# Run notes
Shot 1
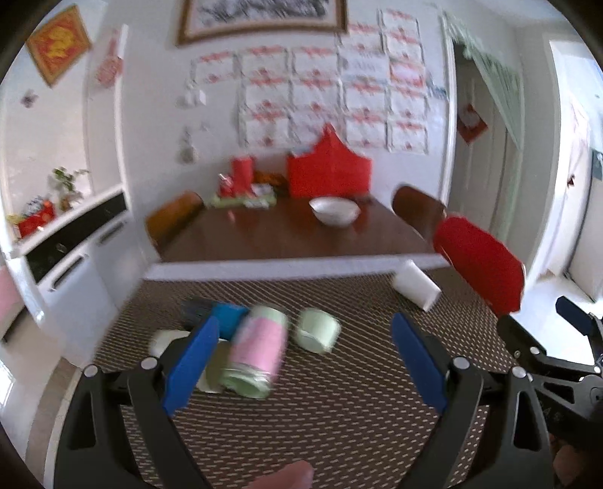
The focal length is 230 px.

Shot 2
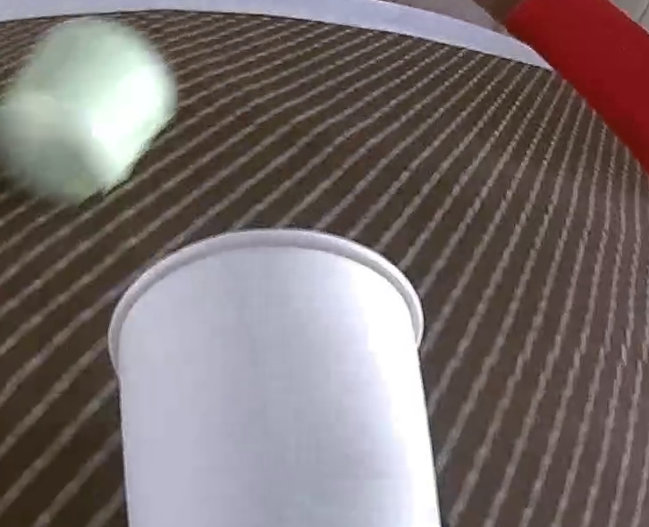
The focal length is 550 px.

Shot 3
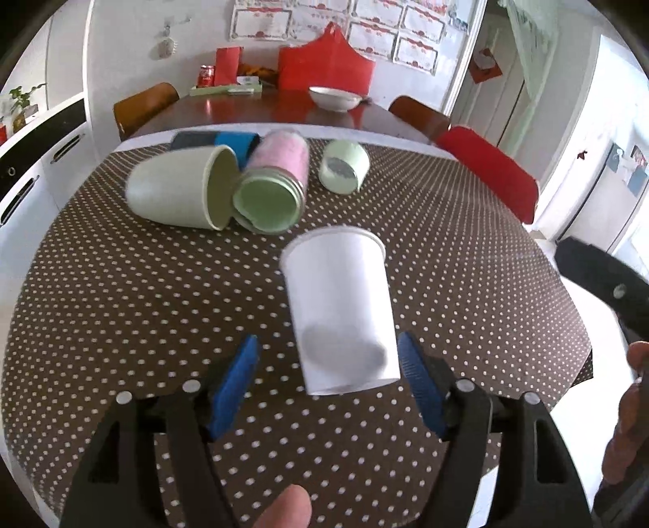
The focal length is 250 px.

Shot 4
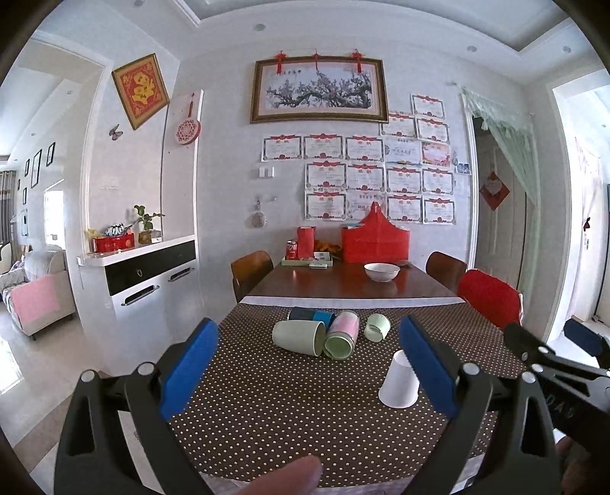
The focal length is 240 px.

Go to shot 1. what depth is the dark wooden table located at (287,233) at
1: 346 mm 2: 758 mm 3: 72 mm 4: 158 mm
2: 758 mm
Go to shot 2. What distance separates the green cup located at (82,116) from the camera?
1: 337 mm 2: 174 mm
2: 174 mm
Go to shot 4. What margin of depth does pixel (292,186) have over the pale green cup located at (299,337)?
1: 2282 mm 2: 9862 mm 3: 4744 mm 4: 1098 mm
4: 1098 mm
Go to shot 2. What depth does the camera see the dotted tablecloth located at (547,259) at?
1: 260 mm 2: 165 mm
1: 260 mm
